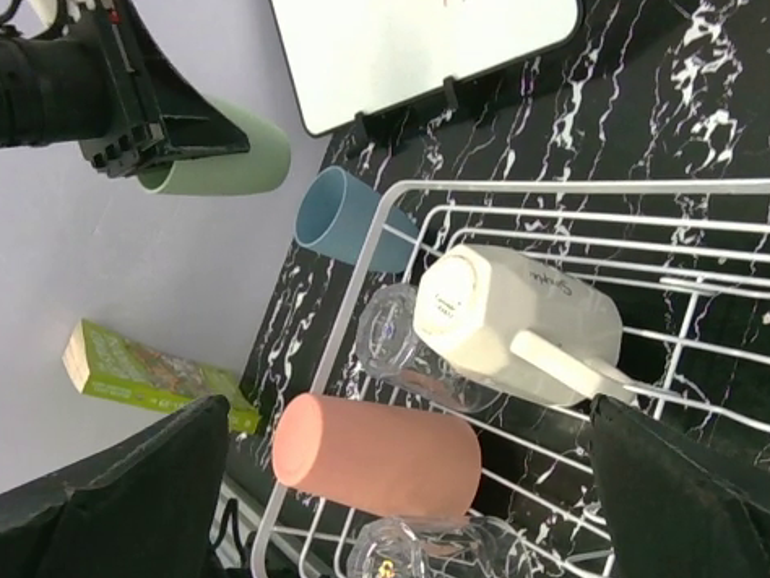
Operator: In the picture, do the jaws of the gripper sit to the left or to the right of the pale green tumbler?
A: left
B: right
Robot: B
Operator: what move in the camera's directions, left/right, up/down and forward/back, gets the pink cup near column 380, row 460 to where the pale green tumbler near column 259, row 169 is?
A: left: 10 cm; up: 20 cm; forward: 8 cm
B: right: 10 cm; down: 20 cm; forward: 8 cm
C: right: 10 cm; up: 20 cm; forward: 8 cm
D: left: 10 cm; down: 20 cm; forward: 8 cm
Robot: A
